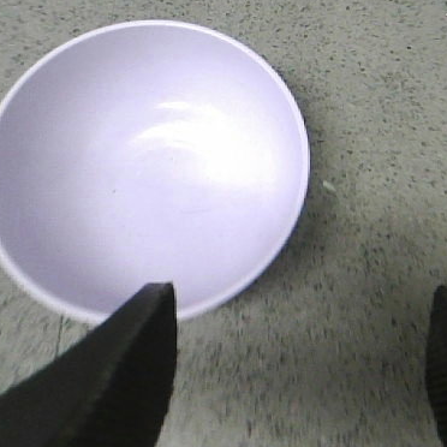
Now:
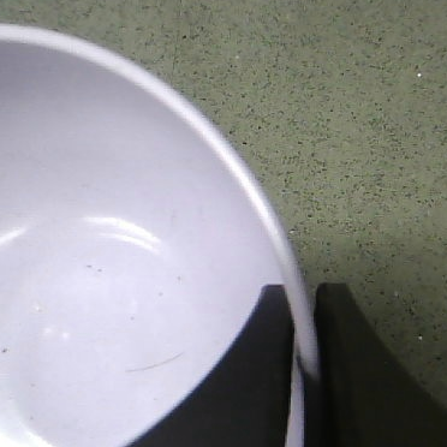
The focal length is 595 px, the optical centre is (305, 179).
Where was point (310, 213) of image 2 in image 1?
hidden
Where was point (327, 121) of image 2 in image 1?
[325, 74]
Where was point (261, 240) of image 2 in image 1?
moved
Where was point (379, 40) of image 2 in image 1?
out of view
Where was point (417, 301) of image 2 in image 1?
hidden
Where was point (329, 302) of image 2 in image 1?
on the gripper
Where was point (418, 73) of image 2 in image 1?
out of view
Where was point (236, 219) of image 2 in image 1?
moved
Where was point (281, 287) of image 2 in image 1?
on the gripper
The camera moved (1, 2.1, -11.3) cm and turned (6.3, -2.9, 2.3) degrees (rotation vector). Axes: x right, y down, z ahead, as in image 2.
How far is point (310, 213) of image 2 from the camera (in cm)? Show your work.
Match in image 1: hidden, so can't triangulate
Depth ≈ 41.5 cm
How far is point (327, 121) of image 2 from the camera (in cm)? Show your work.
Match in image 1: (325, 74)
Lens distortion: small
Corrected for the turn = (325, 74) rotated by (-6.3, 2.9, -2.3) degrees = (352, 139)
Parallax in x = 352 - 327 = 25 px
Pixels from centre = 352 - 305 = 47 px
Depth = (focal length × move right - pixels from centre × move ahead) / parallax = (595 × 1 - 47 × (-11.3)) / 25 = (595 - (-531.1)) / 25 = 1126.1 / 25 = 45.0 cm
